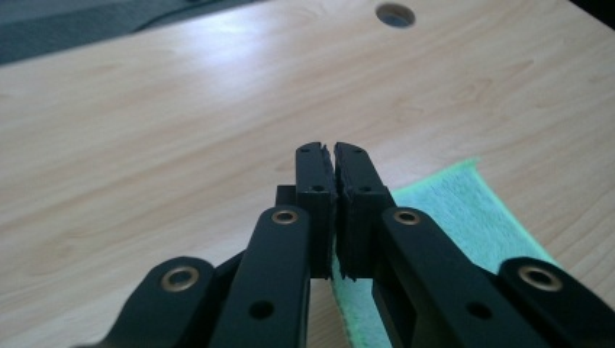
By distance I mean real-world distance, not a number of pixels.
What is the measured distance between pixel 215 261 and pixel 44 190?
0.139 meters

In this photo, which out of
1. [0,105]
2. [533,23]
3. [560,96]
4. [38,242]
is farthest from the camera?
[533,23]

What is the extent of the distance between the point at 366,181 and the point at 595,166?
0.320 m

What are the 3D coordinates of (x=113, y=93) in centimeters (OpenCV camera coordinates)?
(-17.3, -7.2, 27.9)

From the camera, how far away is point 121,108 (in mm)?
272

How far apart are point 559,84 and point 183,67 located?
39.6 cm

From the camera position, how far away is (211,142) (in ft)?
0.862

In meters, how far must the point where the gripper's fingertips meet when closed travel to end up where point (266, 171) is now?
0.147

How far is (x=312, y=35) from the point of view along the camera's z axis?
0.343 m

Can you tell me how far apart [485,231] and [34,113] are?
1.250ft

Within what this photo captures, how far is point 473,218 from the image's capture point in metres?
0.250

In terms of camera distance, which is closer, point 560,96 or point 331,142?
point 331,142

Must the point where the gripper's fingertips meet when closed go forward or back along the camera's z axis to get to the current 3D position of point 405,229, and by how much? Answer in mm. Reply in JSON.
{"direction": "back", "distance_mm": 42}

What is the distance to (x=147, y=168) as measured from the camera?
24.5 cm

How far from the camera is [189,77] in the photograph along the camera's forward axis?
0.973ft

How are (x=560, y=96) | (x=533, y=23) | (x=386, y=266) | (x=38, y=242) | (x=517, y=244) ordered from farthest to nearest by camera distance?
(x=533, y=23), (x=560, y=96), (x=517, y=244), (x=38, y=242), (x=386, y=266)

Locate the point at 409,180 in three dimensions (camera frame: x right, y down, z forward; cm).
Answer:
(8.5, 0.5, 26.3)

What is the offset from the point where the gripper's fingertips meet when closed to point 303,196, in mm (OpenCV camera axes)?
(-11, -1, -28)

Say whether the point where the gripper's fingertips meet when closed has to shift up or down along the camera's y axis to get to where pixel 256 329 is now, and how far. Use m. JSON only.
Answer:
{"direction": "down", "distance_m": 0.016}

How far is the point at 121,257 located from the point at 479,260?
0.838 feet

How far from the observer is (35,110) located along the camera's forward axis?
0.861 ft

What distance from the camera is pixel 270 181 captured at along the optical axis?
25.0 cm

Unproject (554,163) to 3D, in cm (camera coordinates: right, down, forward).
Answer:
(22.7, -1.0, 28.7)

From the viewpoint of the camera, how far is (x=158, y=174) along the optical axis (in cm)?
24.4

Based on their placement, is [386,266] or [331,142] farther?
[331,142]

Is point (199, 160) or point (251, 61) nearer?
point (199, 160)

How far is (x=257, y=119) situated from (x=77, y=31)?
4.469 ft
